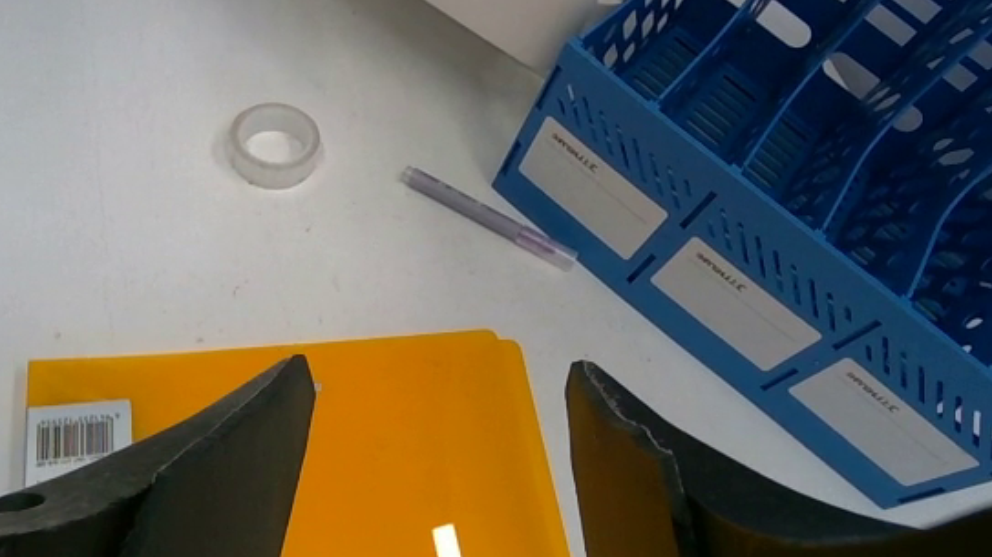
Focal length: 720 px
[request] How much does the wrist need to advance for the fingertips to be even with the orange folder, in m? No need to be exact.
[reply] 0.10 m
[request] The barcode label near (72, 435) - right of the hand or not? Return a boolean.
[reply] false
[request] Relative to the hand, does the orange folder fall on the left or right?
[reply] left
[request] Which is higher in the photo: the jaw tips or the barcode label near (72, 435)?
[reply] the jaw tips
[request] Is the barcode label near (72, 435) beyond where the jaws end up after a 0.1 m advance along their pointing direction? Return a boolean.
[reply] false
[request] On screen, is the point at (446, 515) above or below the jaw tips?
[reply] below
